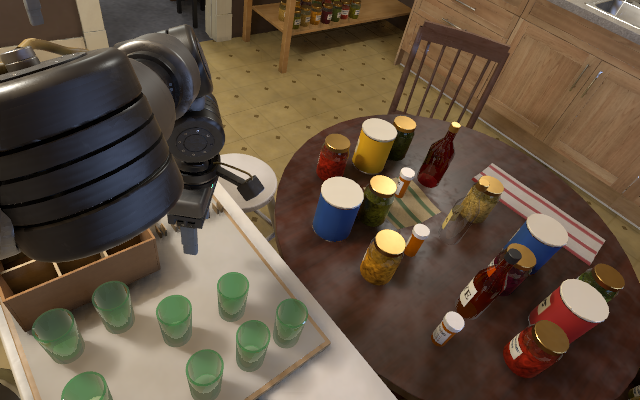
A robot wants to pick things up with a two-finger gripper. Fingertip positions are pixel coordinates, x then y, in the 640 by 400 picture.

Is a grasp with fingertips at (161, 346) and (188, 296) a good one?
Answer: Yes

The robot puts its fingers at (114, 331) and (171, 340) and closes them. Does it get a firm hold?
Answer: No

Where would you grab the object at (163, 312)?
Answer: [[150, 325], [199, 314]]

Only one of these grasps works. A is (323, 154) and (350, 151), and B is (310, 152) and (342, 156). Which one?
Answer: A

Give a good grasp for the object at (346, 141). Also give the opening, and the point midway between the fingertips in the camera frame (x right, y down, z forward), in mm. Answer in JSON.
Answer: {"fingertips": [[320, 146], [351, 154]], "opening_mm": 89, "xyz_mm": [43, -137, 1134]}

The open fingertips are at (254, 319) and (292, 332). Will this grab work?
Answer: No

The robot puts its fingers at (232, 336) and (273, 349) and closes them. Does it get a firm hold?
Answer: Yes

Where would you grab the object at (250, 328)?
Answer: [[228, 342], [275, 347]]

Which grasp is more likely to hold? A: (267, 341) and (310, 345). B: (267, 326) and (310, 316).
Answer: B

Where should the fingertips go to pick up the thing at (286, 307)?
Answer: [[268, 316], [310, 328]]

